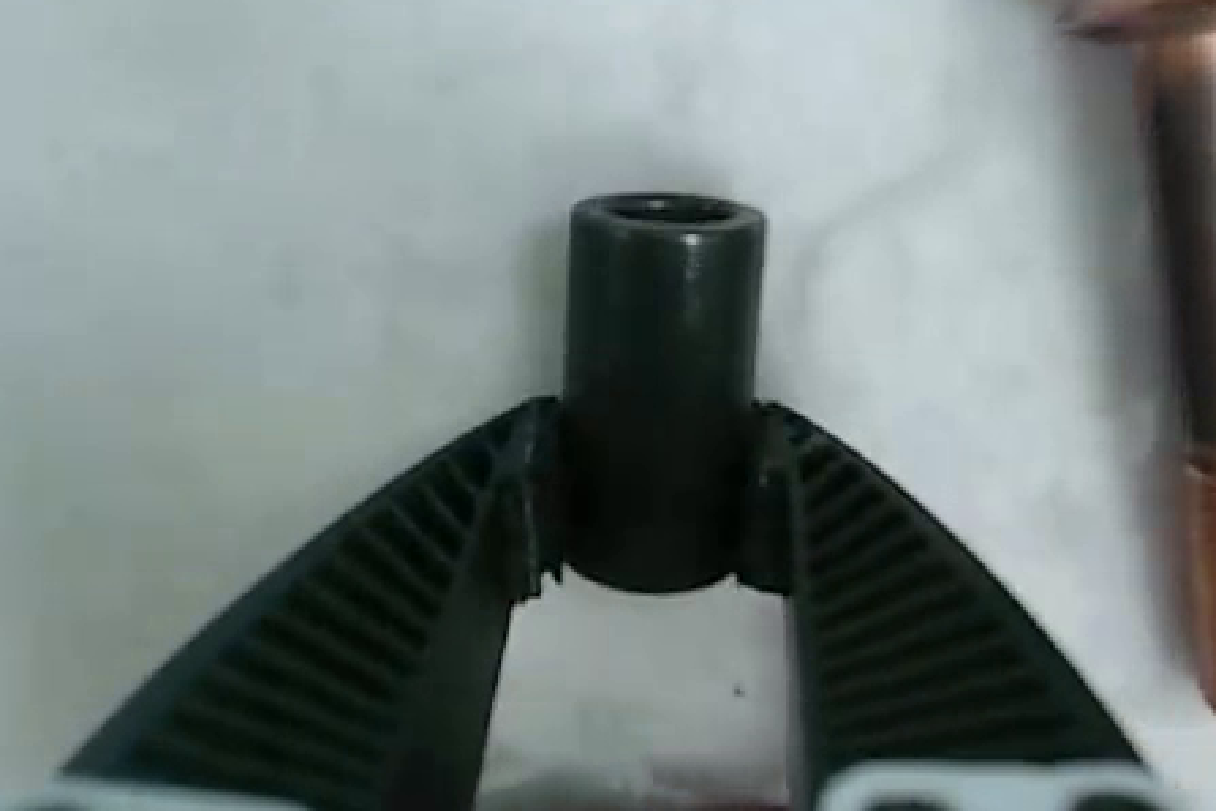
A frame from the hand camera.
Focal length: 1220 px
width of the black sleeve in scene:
19 mm
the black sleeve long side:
41 mm
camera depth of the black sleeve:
119 mm
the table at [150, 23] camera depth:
133 mm
